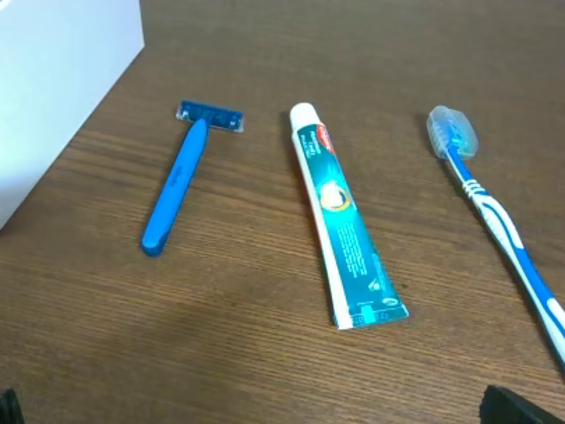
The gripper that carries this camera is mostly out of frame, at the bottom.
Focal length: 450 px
**Question:** Checking alignment with the toothpaste tube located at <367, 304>: does the arm go left or right?
**Answer:** right

**Question:** Give the horizontal offset in the image from the fingertips to the blue toothbrush located at <455, 140>. (in inches)
**Answer:** right by 5.2

**Question:** how far till the fingertips are even with the toothpaste tube
(in inches) Number only.
**Answer:** 4.5

**Question:** Along the approach direction, how far is the blue toothbrush located at <455, 140> past the fingertips? (in inches) Number only.
**Answer:** 8.5

